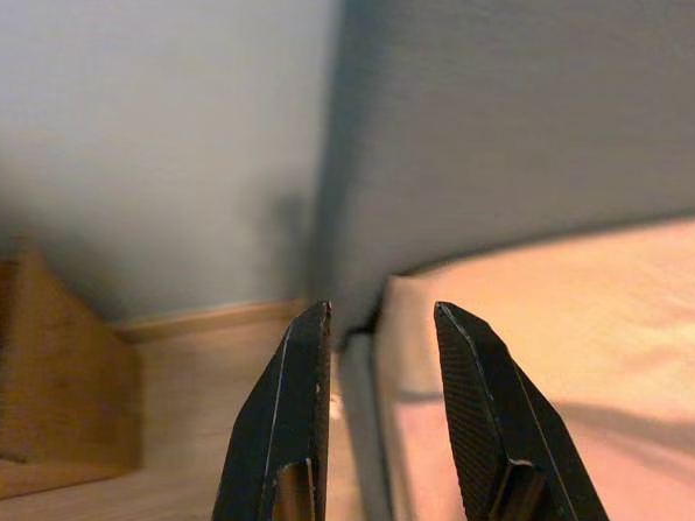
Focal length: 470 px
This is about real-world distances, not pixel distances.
Q1. Give me the direct distance from the point at (113, 325) to the point at (655, 351). Answer in a sentence.
A1. Measured in 3D, the distance from the point at (113, 325) to the point at (655, 351) is 80.7 centimeters.

Q2. Pick the farther one: the point at (675, 301) or the point at (532, 499). Answer in a sentence.
A2. Of the pair the point at (675, 301) and the point at (532, 499), the one farther out is the point at (675, 301).

Q3. How far is it from the point at (532, 499) over to the point at (534, 409)? Answer in a sentence.
A3. The point at (534, 409) lies at a distance from the point at (532, 499) of about 1.4 centimeters.

Q4. So how far is the point at (509, 414) from the point at (675, 301)? Answer in a sentence.
A4. Measured point to point, the point at (509, 414) and the point at (675, 301) are 43.4 centimeters apart.

Q5. What's the camera's distance to the point at (113, 325)? Answer in a sentence.
A5. The distance from the camera to the point at (113, 325) is 83.9 centimeters.

Q6. Find the depth of the point at (534, 409). Answer in a sentence.
A6. The depth at the point at (534, 409) is 7.7 centimeters.

